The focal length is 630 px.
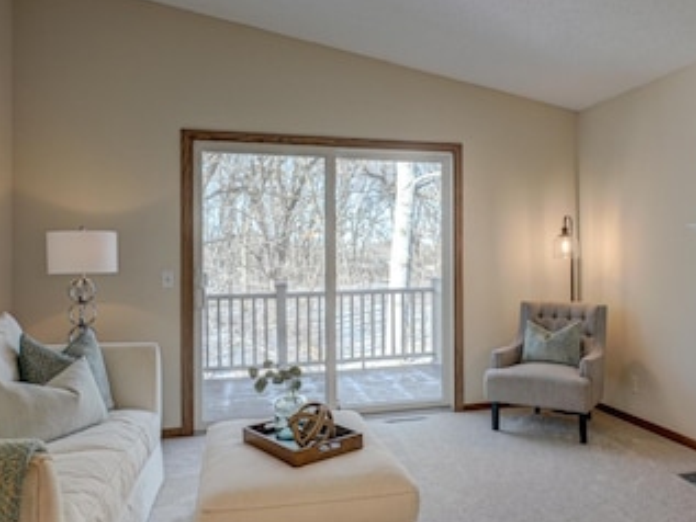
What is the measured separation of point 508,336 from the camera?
500 centimetres

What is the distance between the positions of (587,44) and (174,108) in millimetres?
2800

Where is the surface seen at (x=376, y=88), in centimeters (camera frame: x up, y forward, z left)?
(131, 477, -25)

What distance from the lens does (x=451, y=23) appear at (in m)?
3.82

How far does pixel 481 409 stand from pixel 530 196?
5.82 feet

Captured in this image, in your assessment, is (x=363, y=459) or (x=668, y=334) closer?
(x=363, y=459)

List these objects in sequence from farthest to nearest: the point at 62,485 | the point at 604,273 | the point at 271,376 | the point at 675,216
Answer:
1. the point at 604,273
2. the point at 675,216
3. the point at 271,376
4. the point at 62,485

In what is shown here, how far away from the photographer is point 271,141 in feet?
15.3

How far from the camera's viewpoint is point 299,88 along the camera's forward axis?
4.67 meters

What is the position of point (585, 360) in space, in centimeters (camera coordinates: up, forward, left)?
(-66, 400, -159)

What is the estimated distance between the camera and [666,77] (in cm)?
394

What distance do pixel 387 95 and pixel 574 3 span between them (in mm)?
1811

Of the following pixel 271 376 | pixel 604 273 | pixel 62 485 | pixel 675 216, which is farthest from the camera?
pixel 604 273

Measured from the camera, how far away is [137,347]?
139 inches

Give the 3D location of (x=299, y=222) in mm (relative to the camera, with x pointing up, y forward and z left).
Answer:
(294, 4859, 329)

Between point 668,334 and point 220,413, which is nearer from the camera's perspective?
point 668,334

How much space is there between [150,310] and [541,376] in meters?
2.68

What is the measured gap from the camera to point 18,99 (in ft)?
14.5

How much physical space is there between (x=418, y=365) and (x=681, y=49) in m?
3.30

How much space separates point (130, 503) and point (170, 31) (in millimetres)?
3217

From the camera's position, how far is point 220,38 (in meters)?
4.60

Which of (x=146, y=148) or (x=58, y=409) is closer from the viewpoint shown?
(x=58, y=409)

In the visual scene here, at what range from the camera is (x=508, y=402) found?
4.25 metres
